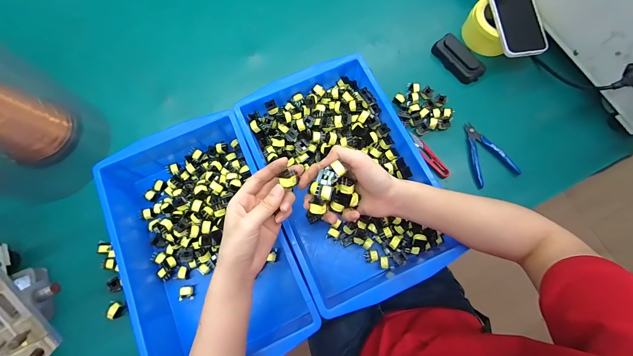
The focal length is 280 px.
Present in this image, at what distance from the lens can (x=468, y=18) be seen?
0.539m

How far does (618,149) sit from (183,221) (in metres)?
0.781

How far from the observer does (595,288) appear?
25.6 cm

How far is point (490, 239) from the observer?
352mm

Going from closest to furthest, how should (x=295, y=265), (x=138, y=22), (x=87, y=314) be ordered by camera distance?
(x=295, y=265), (x=87, y=314), (x=138, y=22)

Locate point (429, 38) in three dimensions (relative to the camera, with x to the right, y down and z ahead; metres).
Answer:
(0.232, -0.287, 0.572)

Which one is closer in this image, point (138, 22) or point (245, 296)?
point (245, 296)

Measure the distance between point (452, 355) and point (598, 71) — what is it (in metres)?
0.529

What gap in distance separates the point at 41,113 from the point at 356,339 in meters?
0.711

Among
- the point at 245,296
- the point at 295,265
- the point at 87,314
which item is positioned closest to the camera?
the point at 245,296

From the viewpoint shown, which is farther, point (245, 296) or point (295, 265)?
point (295, 265)

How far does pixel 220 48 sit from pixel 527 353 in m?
0.792

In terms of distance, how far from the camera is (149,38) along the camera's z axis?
2.072 ft

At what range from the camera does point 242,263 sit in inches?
12.19

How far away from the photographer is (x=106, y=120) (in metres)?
0.556

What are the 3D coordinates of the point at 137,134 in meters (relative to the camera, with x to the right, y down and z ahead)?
(-0.375, -0.091, 0.585)

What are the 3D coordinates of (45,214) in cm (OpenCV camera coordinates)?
(-47.7, 6.4, 49.3)

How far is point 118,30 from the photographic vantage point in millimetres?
602

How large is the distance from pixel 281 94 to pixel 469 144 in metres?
0.350

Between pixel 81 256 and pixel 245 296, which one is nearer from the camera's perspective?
pixel 245 296

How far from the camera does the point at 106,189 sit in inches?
17.14

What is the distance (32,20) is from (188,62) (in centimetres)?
27.1

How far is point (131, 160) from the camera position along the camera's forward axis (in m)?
0.466
